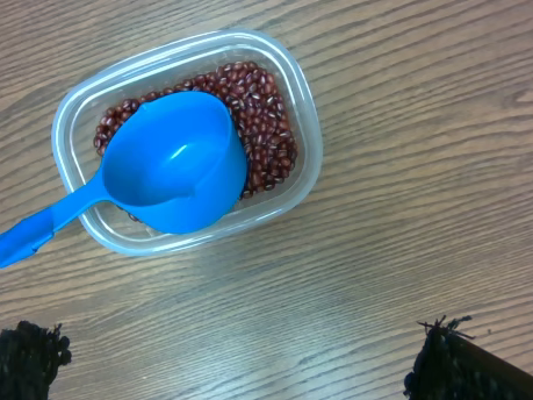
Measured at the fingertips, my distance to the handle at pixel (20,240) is 185 mm.
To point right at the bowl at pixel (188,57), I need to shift 32 mm left and 59 mm up.
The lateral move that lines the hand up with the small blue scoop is 51 mm left.
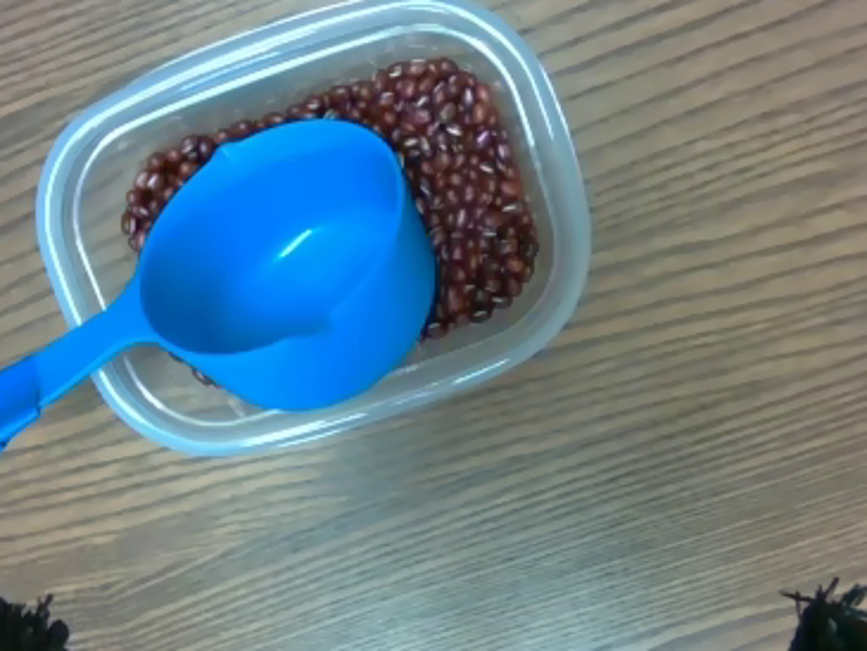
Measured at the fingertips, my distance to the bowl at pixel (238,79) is 188 mm.
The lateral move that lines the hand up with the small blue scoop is 49 mm left.
